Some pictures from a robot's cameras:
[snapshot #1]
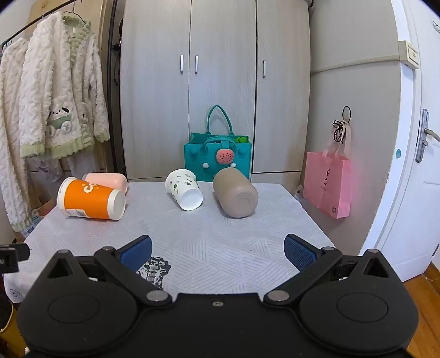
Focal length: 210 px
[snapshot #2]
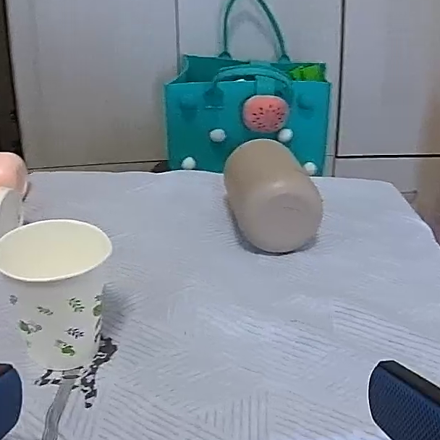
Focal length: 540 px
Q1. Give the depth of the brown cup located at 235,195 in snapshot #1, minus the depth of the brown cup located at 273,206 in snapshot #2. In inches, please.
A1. -2.5 inches

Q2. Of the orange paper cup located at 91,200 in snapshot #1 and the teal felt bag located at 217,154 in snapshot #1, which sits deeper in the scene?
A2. the teal felt bag

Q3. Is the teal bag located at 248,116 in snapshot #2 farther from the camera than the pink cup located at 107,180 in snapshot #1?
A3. yes

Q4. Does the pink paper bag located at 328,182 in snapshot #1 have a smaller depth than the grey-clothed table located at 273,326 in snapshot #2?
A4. no

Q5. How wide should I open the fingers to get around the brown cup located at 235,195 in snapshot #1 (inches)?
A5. 2.9 inches

